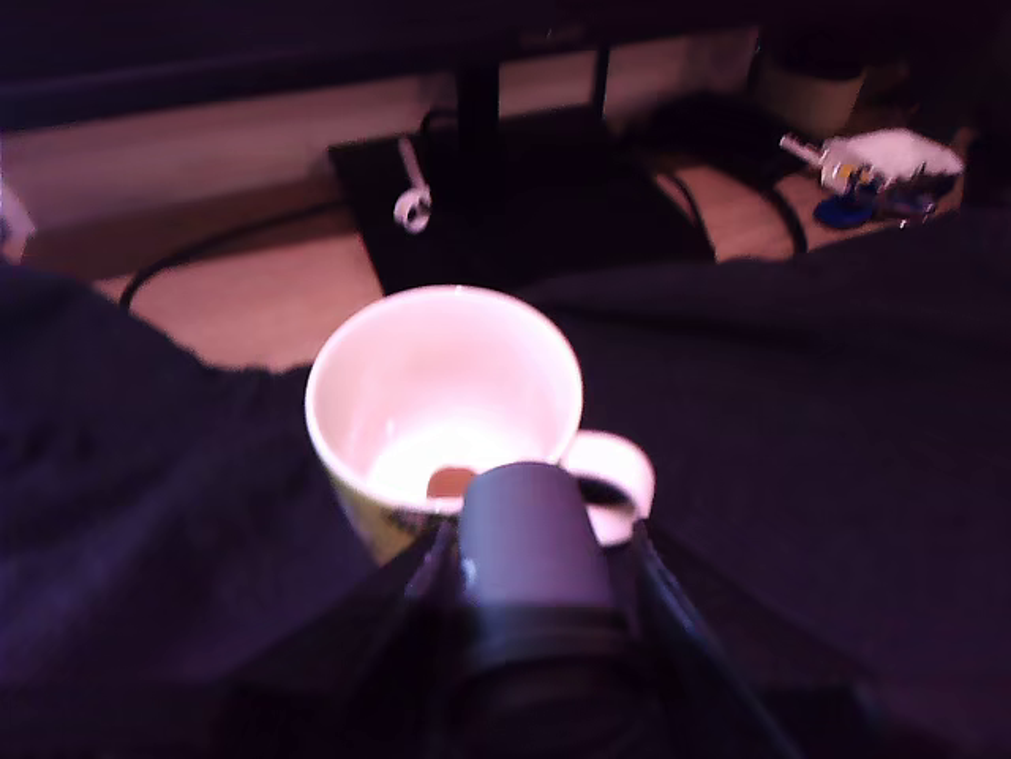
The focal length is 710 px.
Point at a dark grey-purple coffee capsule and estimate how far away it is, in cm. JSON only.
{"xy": [533, 530], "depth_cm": 10.7}
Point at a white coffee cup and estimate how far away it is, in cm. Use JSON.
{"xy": [428, 372], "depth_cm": 25.4}
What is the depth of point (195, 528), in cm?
24.6
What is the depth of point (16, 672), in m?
0.196
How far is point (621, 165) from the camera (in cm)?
44.3
